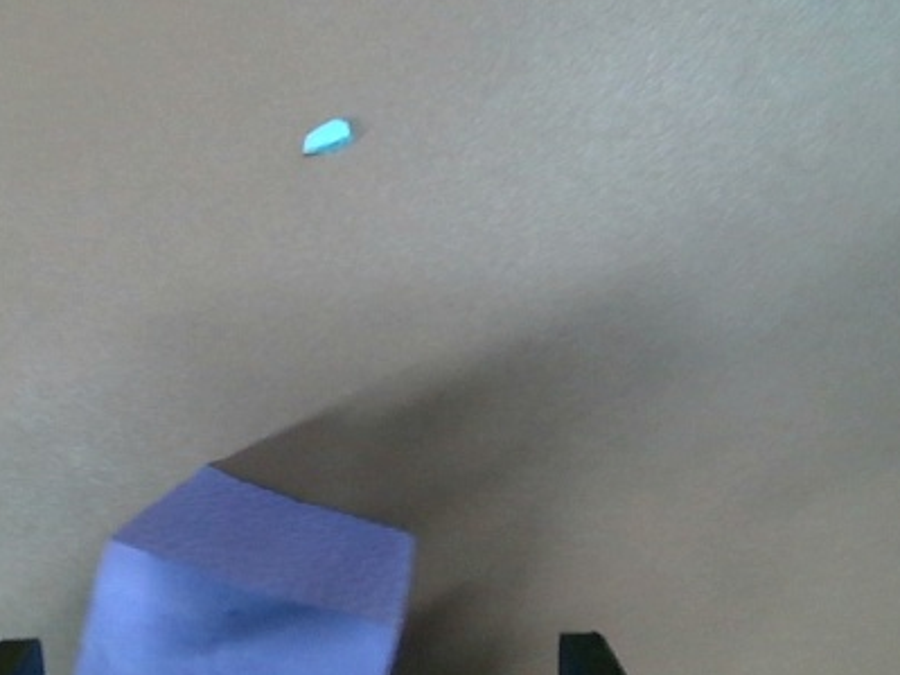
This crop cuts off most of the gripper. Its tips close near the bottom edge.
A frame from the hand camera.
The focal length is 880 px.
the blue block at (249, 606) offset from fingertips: 0.011 meters left, then 0.006 meters up, then 0.003 meters forward
